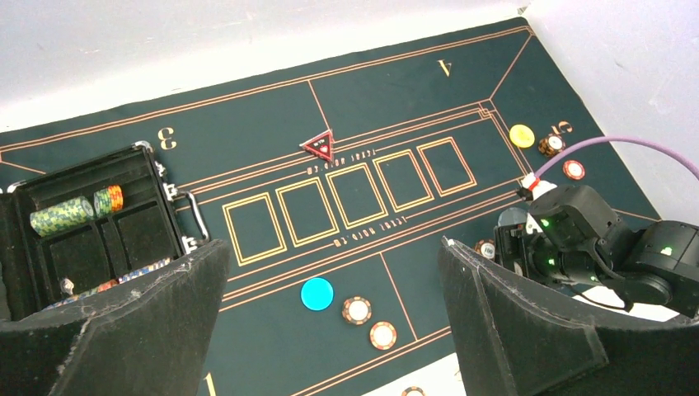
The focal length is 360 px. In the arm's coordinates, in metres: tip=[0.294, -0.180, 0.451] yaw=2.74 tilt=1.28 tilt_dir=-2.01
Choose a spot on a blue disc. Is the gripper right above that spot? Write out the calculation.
Blue disc: at (316, 290)
Spot straight below the gripper: (313, 326)
Offset right in the picture ≈ 0.003 m
Offset up in the picture ≈ 0.052 m
Picture right, in the arm's axes = (cos(yaw), sin(yaw)) = (cos(2.74), sin(2.74)) = (-0.920, 0.391)
Picture up, in the arm's axes = (-sin(yaw), cos(yaw)) = (-0.391, -0.920)
Move = offset right · picture right + offset up · picture up = 0.003 · (-0.920, 0.391) + 0.052 · (-0.391, -0.920) = (-0.023, -0.047) m
New position = tip + move = (0.294, -0.180) + (-0.023, -0.047) = (0.271, -0.227) m
Length of the move = √((-0.023)² + (-0.047)²) = 0.052 m
Lined up (within 0.02 m)? 0.052 ≥ 0.02, so no
